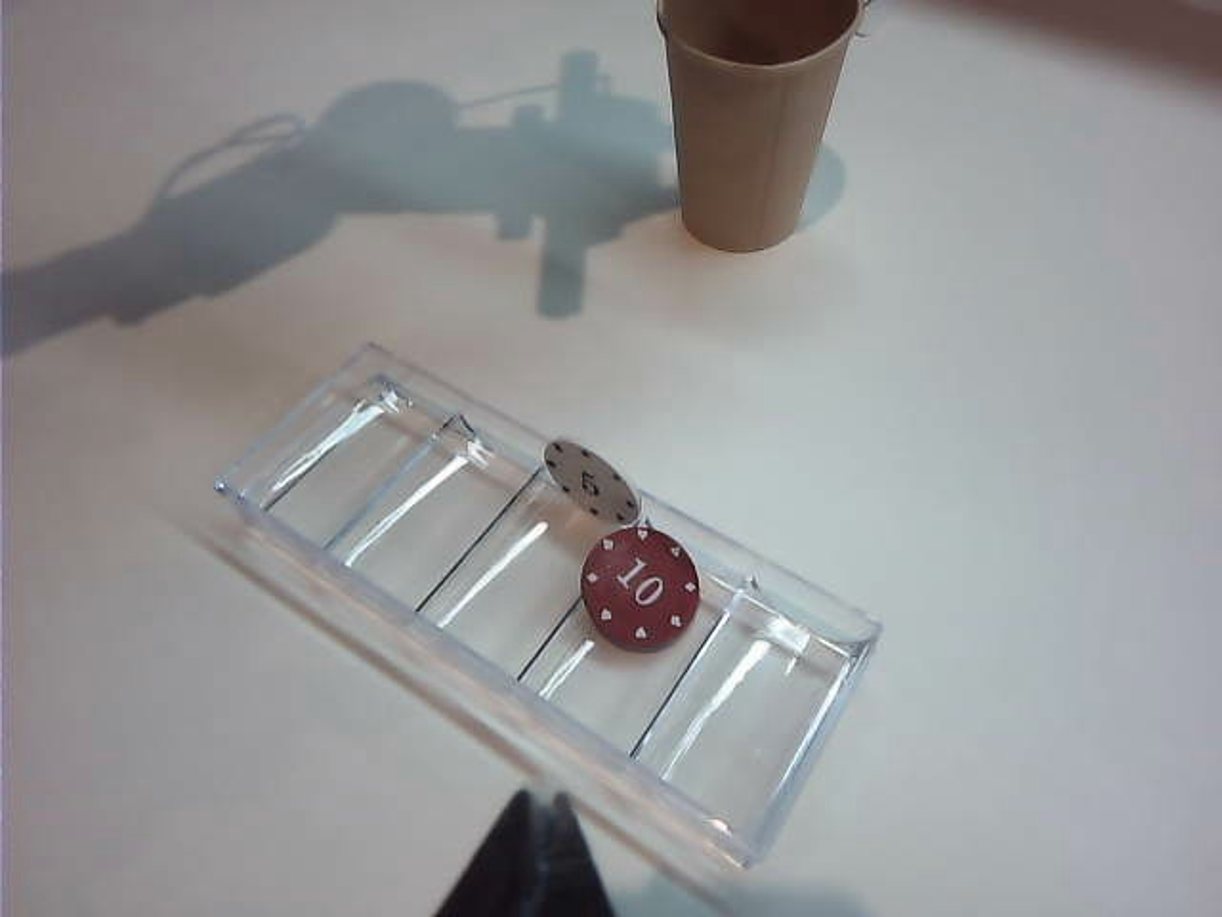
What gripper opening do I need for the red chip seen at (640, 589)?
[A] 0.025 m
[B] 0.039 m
B
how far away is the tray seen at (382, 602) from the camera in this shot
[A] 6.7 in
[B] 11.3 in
B
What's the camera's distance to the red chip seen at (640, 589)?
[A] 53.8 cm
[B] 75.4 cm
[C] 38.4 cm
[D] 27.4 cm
D
